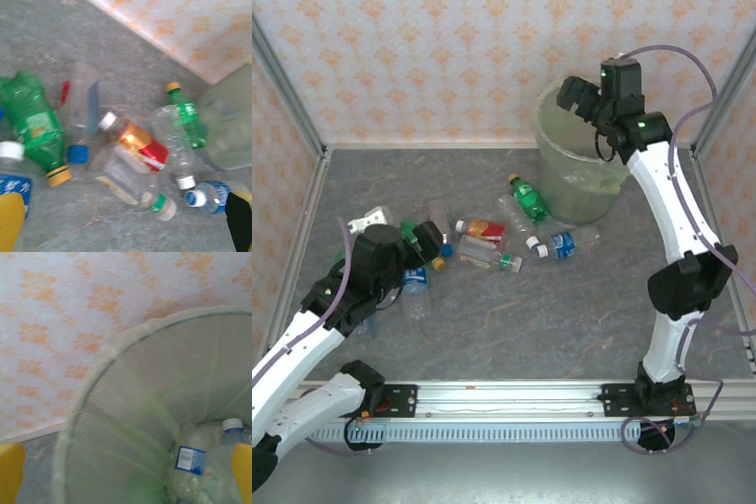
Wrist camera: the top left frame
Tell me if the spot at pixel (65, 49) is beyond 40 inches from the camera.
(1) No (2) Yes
1
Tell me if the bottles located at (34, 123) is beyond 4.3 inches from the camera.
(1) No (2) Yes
2
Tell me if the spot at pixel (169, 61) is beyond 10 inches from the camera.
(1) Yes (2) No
1
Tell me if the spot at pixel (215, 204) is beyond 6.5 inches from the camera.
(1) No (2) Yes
2
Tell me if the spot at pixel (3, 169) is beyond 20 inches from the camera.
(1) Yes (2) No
2
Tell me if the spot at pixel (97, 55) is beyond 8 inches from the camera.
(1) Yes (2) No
1
